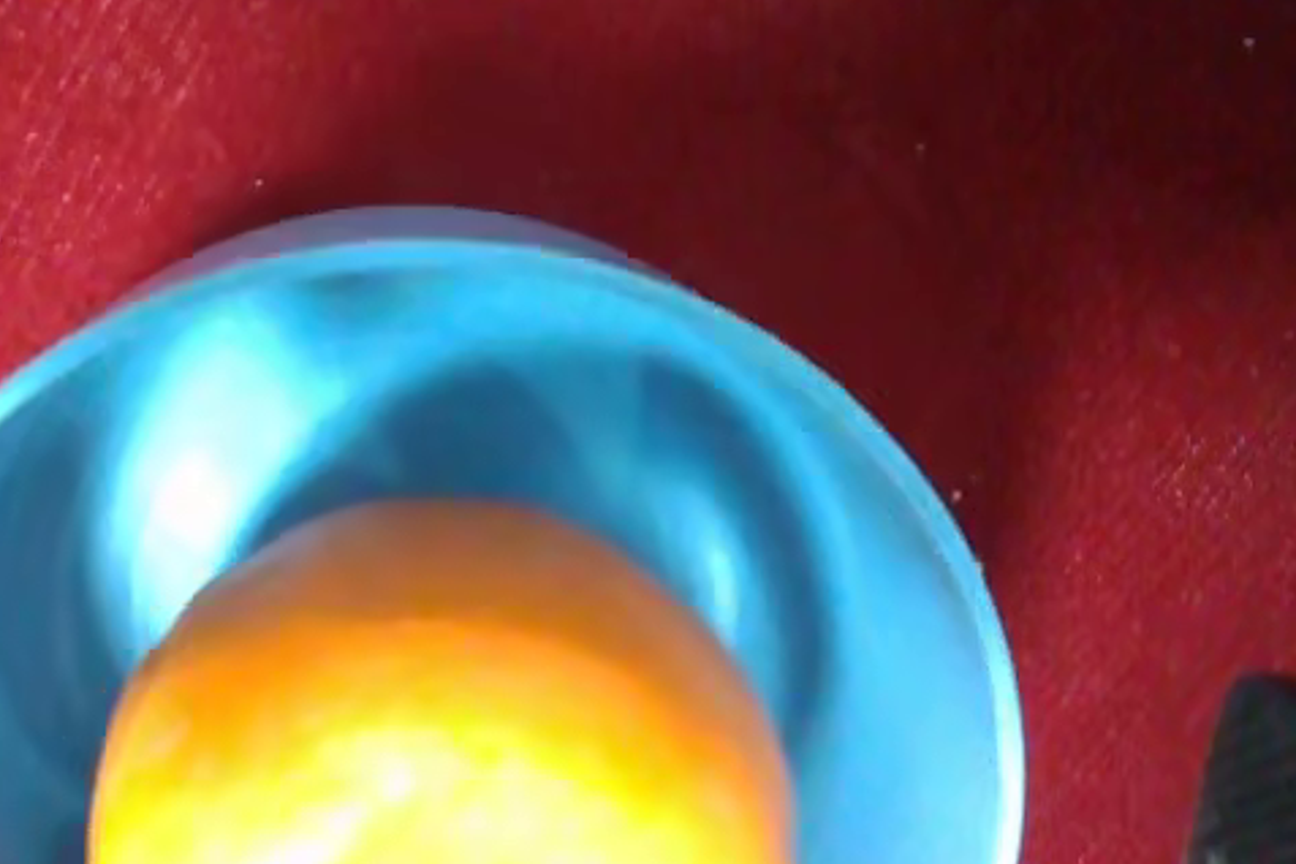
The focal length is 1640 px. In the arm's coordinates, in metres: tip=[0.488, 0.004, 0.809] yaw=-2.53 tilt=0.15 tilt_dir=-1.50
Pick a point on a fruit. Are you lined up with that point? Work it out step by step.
Fruit: pixel (441, 786)
Spot straight below the gripper: (472, 605)
Gap right in the picture ~ -0.004 m
Gap up in the picture ~ -0.012 m
Picture right, in the arm's axes = (cos(yaw), sin(yaw)) = (cos(-2.53), sin(-2.53)) = (-0.819, -0.574)
Picture up, in the arm's axes = (-sin(yaw), cos(yaw)) = (0.574, -0.819)
Move = gap right * picture right + gap up * picture up = -0.004 * (-0.819, -0.574) + (-0.012) * (0.574, -0.819) = (-0.004, 0.012) m
New position = tip + move = (0.488, 0.004) + (-0.004, 0.012) = (0.484, 0.016) m
Distance to move = sqrt((-0.004)**2 + 0.012**2) = 0.013 m
Lined up (within 0.02 m)? 0.013 < 0.02, so yes
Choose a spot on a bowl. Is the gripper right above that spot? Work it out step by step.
Bowl: pixel (889, 550)
Spot straight below the gripper: (472, 605)
Gap right in the picture ~ 0.046 m
Gap up in the picture ~ -0.001 m
Picture right, in the arm's axes = (cos(yaw), sin(yaw)) = (cos(-2.53), sin(-2.53)) = (-0.819, -0.574)
Picture up, in the arm's axes = (-sin(yaw), cos(yaw)) = (0.574, -0.819)
Move = gap right * picture right + gap up * picture up = 0.046 * (-0.819, -0.574) + (-0.001) * (0.574, -0.819) = (-0.038, -0.026) m
New position = tip + move = (0.488, 0.004) + (-0.038, -0.026) = (0.450, -0.022) m
Distance to move = sqrt((-0.038)**2 + (-0.026)**2) = 0.046 m
Lined up (within 0.02 m)? 0.046 >= 0.02, so no
